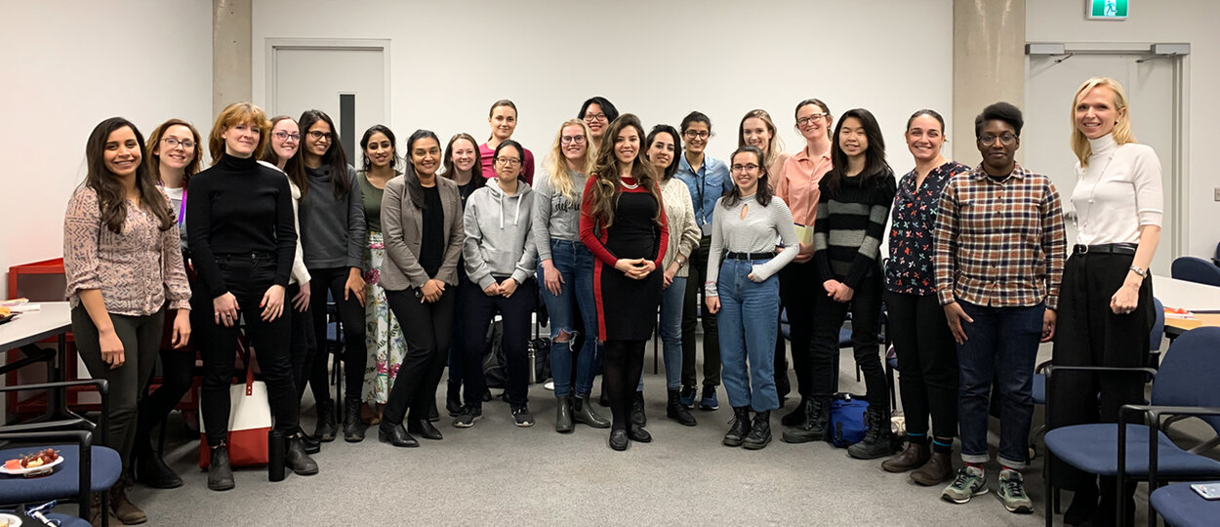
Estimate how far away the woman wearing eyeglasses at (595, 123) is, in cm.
459.8
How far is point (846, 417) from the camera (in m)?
3.982
